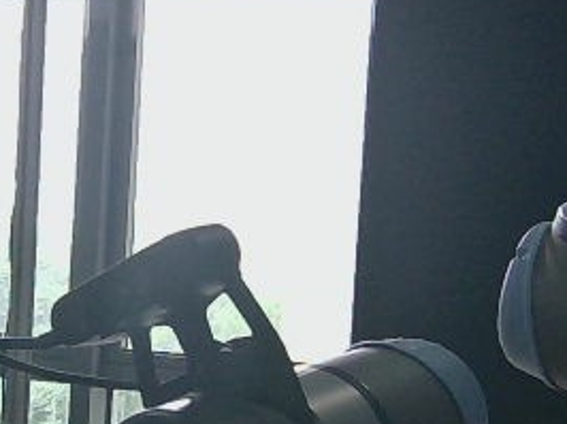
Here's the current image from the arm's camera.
> Along the viewing direction, how far away is the spot at [308, 378], in centimeters? Roughly is fine. Just the number.
41
> Depth reading at the spot at [60, 341], in centimeters? Roughly is fine. Just the number.
40
> For this image, determine the depth of the spot at [241, 408]. Report lengths in centimeters. Roughly is fine. Just the number.
37
> How far from the camera would you say the spot at [124, 131] is, in centimeters? Roughly is fine. Just the number.
313
